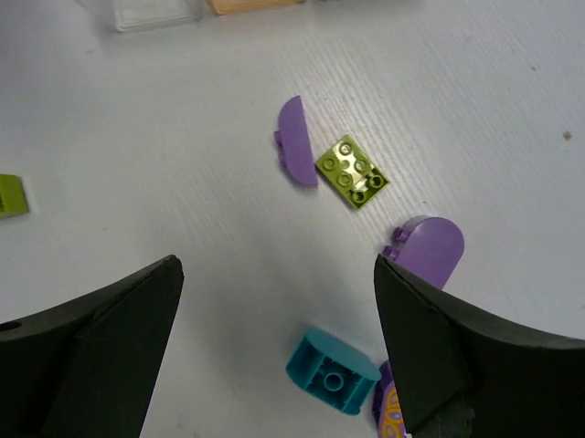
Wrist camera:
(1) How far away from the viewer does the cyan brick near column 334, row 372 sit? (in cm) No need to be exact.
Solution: 25
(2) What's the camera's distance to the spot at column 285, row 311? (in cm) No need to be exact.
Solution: 29
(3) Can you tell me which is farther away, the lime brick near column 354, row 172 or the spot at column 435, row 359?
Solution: lime brick near column 354, row 172
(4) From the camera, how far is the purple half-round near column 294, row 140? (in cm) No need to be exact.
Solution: 25
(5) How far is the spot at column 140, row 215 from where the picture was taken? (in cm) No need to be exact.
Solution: 29
